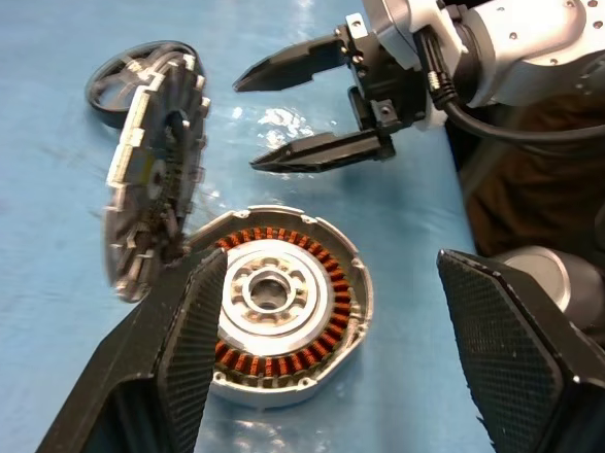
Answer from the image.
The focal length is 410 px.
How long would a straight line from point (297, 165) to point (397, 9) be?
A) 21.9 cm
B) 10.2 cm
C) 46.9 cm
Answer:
B) 10.2 cm
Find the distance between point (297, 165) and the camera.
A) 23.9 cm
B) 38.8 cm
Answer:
A) 23.9 cm
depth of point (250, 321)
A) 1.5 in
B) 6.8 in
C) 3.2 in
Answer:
B) 6.8 in
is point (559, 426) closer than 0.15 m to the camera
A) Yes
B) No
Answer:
A) Yes
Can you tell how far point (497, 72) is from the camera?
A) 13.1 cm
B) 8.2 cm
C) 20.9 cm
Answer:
C) 20.9 cm
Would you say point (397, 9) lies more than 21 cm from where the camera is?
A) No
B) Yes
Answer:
A) No
